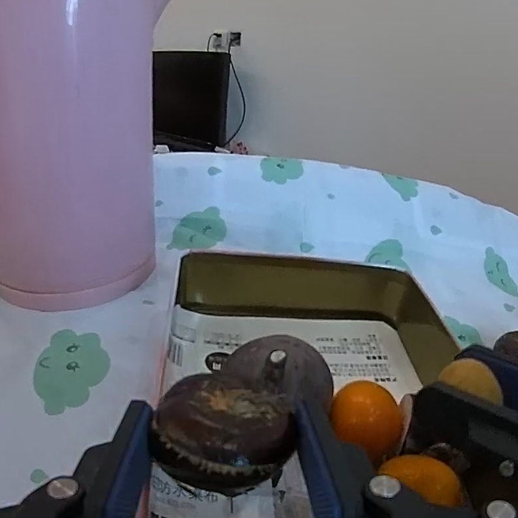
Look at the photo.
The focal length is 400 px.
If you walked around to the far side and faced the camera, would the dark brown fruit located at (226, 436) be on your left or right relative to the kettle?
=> left
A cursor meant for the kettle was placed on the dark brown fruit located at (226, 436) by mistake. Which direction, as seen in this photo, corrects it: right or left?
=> left
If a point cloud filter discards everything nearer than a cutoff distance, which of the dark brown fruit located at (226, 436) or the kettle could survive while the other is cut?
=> the kettle
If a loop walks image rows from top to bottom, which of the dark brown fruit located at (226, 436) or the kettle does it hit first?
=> the kettle
